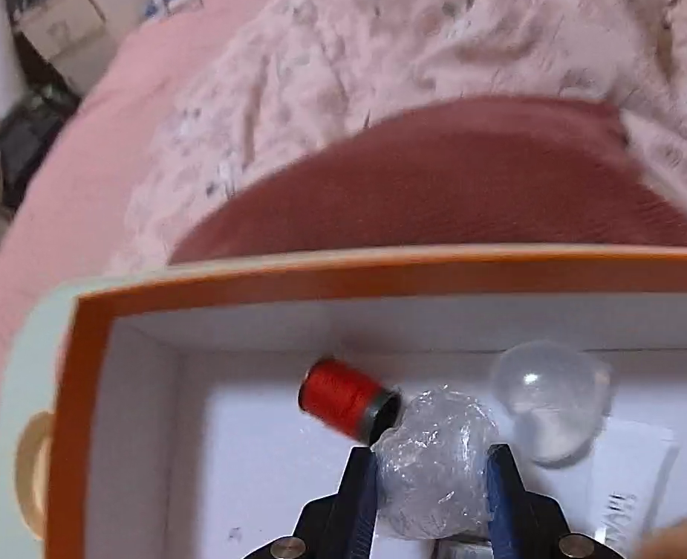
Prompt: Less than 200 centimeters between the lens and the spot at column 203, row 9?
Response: yes

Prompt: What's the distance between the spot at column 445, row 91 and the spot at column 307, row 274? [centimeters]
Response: I'd say 33.7 centimeters.

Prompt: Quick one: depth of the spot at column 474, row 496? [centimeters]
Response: It's roughly 10.9 centimeters from the lens.

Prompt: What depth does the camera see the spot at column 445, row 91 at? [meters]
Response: It's roughly 0.390 meters from the lens.

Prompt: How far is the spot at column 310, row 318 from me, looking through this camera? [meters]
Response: 0.143 meters.

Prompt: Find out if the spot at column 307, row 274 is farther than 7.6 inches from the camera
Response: no

